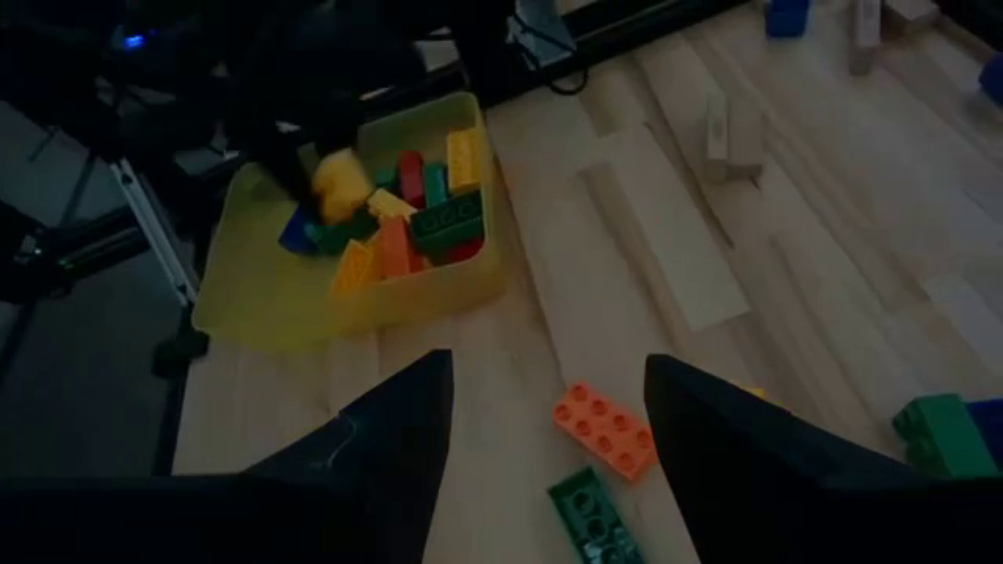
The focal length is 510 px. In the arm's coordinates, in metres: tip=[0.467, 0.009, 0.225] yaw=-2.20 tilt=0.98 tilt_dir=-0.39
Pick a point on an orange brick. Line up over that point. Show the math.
Orange brick: pixel (615, 436)
Going straight down, the gripper lands at: (661, 526)
Gap right in the image ≈ -0.018 m
Gap up in the image ≈ 0.048 m
Image right, in the arm's axes = (cos(yaw), sin(yaw)) = (cos(-2.20), sin(-2.20)) = (-0.589, -0.808)
Image up, in the arm's axes = (-sin(yaw), cos(yaw)) = (0.808, -0.589)
Move = gap right × image right + gap up × image up = -0.018 × (-0.589, -0.808) + 0.048 × (0.808, -0.589) = (0.049, -0.014) m
Target = tip + move = (0.467, 0.009) + (0.049, -0.014) = (0.516, -0.005) m
Distance to move = √(0.049² + (-0.014)²) = 0.051 m
Lined up before the move (within 0.02 m)? 0.051 ≥ 0.02, so no
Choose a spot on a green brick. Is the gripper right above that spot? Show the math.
Green brick: pixel (934, 425)
Going straight down, the gripper lands at: (661, 526)
Gap right in the image ≈ 0.141 m
Gap up in the image ≈ 0.036 m
Image right, in the arm's axes = (cos(yaw), sin(yaw)) = (cos(-2.20), sin(-2.20)) = (-0.589, -0.808)
Image up, in the arm's axes = (-sin(yaw), cos(yaw)) = (0.808, -0.589)
Move = gap right × image right + gap up × image up = 0.141 × (-0.589, -0.808) + 0.036 × (0.808, -0.589) = (-0.054, -0.135) m
Target = tip + move = (0.467, 0.009) + (-0.054, -0.135) = (0.413, -0.126) m
Distance to move = √((-0.054)² + (-0.135)²) = 0.145 m
Lined up (within 0.02 m)? 0.145 ≥ 0.02, so no
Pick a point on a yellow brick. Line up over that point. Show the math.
Yellow brick: pixel (461, 140)
Going straight down, the gripper lands at: (661, 526)
Gap right in the image ≈ -0.113 m
Gap up in the image ≈ 0.301 m
Image right, in the arm's axes = (cos(yaw), sin(yaw)) = (cos(-2.20), sin(-2.20)) = (-0.589, -0.808)
Image up, in the arm's axes = (-sin(yaw), cos(yaw)) = (0.808, -0.589)
Move = gap right × image right + gap up × image up = -0.113 × (-0.589, -0.808) + 0.301 × (0.808, -0.589) = (0.310, -0.086) m
Target = tip + move = (0.467, 0.009) + (0.310, -0.086) = (0.777, -0.077) m
Distance to move = √(0.310² + (-0.086)²) = 0.322 m
Lined up before the move (within 0.02 m)? 0.322 ≥ 0.02, so no
